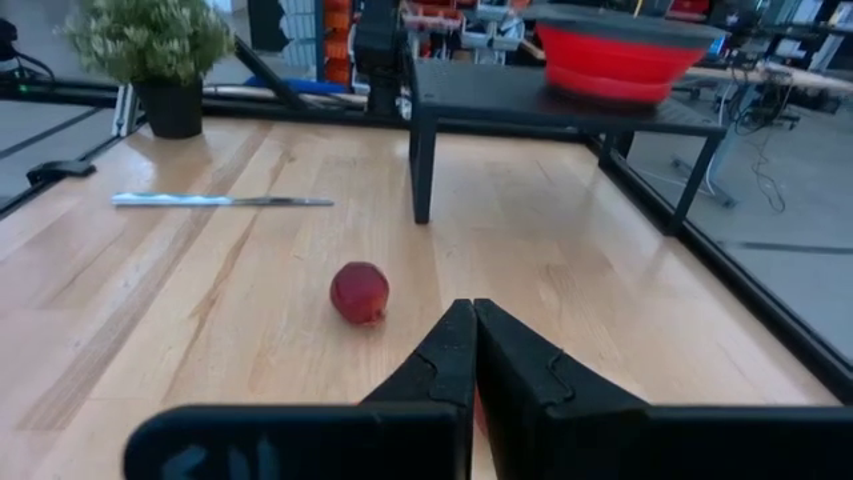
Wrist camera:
Prompt: camera to the silver-and-teal knife distance pls
Response: 45.3 cm

Prompt: For a two-finger grasp, how wide is the red-pink elongated fruit?
Response: 4.4 cm

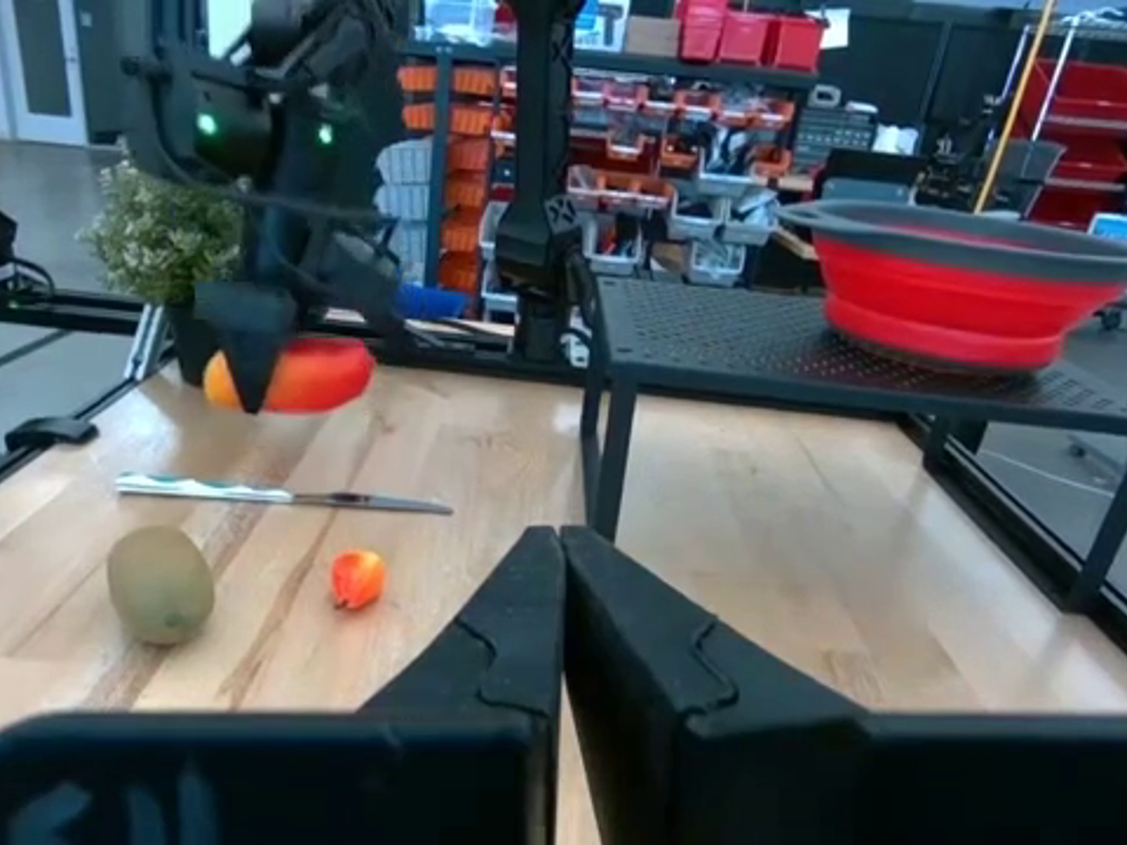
Prompt: camera to the long red-orange fruit distance pls
Response: 52.4 cm

Prompt: For a two-finger grasp, how wide is the brown-green kiwi?
Response: 4.9 cm

